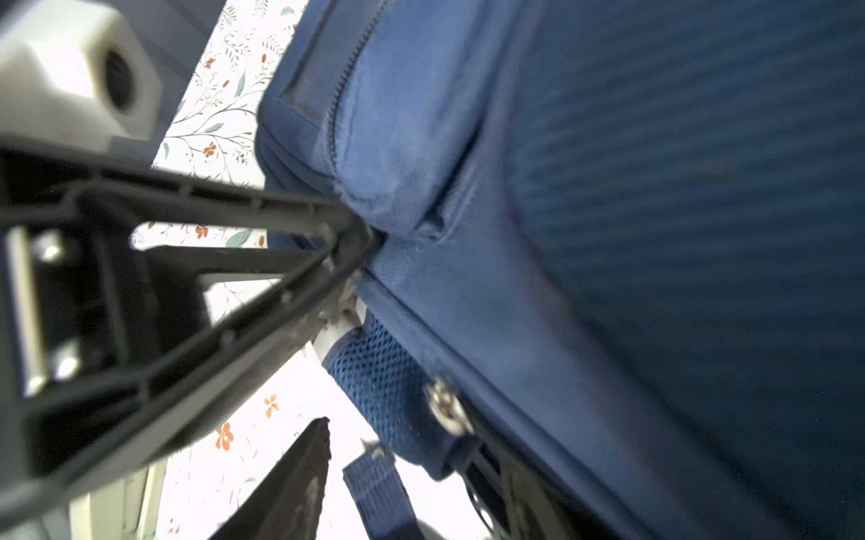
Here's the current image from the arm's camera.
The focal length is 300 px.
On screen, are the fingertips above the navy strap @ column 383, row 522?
Yes.
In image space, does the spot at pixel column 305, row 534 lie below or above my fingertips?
In the frame, the spot at pixel column 305, row 534 is below the fingertips.
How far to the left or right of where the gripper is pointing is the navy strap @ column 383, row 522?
Looks like 16 mm left.
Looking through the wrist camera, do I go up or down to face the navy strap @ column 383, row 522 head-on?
Move the hand down.
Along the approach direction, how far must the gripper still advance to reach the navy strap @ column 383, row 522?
It's 17 mm.
